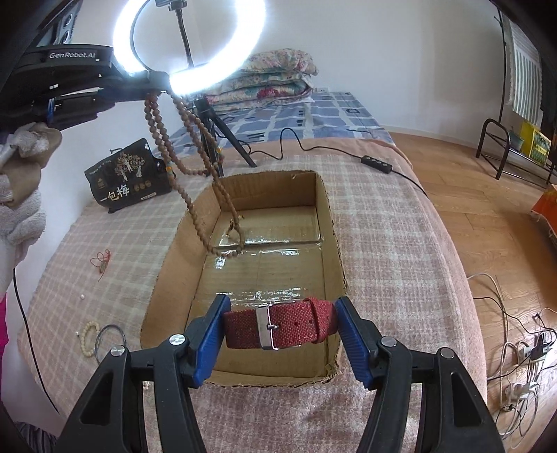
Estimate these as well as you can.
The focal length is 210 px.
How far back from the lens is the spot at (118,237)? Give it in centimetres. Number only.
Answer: 36.0
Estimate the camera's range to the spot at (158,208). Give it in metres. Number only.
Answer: 0.403
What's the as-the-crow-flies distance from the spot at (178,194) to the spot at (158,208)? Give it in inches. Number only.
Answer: 2.1
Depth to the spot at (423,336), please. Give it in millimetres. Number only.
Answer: 170
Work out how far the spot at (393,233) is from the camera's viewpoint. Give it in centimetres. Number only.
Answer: 26.5
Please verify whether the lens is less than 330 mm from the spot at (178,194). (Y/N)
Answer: N
